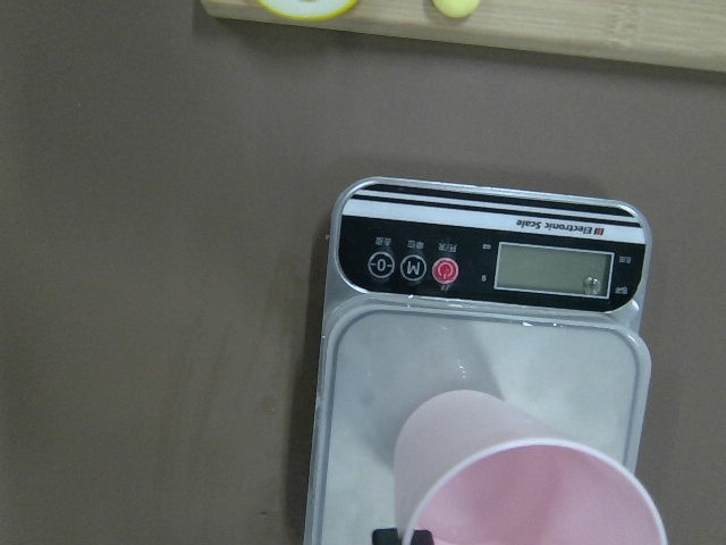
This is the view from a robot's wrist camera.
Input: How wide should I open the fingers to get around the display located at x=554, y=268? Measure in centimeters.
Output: 2.1 cm, roughly.
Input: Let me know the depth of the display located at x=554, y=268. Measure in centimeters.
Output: About 24.1 cm from the camera.
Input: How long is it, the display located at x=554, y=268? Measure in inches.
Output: around 2.1 in
